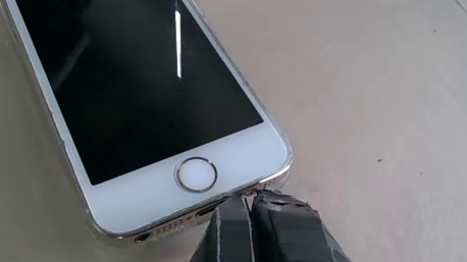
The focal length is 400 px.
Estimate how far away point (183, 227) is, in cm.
10.9
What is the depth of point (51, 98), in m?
0.114
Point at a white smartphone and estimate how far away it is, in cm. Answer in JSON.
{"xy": [165, 129], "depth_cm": 11.4}
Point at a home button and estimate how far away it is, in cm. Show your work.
Pixel: (197, 174)
Endpoints: (175, 174), (217, 174)
Apparent span = 217 - 175 = 42 px
Actual span ≈ 1.1 cm
Distance from the camera = focal length × actual span / apparent span = 400 × 1.1 / 42 = 10.5 cm
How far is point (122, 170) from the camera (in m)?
0.107
